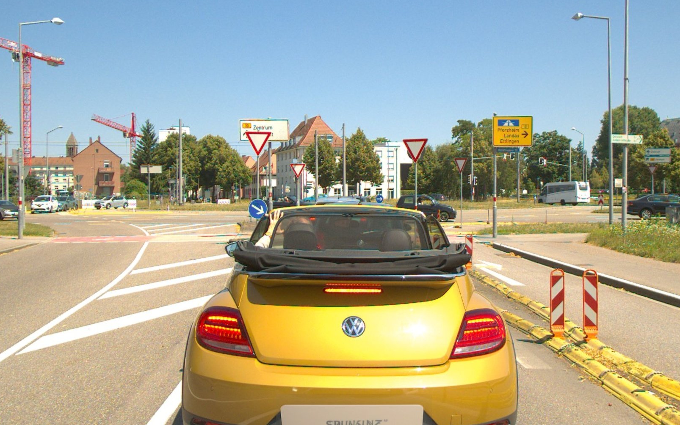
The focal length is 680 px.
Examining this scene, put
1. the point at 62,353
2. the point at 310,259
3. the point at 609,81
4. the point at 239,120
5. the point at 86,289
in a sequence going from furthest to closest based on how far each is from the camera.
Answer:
the point at 609,81, the point at 239,120, the point at 86,289, the point at 62,353, the point at 310,259

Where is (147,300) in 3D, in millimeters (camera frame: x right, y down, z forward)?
(-2884, 1257, 10368)

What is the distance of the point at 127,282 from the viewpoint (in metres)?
12.7

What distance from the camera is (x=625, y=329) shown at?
318 inches

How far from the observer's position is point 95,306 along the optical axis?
993cm

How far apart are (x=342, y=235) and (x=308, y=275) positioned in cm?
106

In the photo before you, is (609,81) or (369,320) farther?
(609,81)

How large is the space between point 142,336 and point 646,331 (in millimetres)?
5788

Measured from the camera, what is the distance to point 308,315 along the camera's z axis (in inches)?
132

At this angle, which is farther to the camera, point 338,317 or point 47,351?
point 47,351

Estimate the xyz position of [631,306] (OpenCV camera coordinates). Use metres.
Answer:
(4.21, 1.30, 9.83)

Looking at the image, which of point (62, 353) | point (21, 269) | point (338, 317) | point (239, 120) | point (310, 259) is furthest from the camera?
point (239, 120)

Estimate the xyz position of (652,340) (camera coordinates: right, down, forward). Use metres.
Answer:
(3.42, 1.34, 7.44)

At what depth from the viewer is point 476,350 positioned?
3.38 meters

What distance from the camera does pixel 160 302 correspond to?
1007 centimetres

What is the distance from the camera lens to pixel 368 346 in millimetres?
3253

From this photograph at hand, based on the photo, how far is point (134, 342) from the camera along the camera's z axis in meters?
7.33

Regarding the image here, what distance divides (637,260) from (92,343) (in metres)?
12.1

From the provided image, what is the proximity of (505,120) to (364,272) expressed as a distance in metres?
23.1

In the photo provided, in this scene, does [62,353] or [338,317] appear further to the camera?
[62,353]

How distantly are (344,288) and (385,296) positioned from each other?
0.22 meters

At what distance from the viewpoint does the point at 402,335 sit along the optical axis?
3.25m

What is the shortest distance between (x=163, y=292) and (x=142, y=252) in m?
8.92
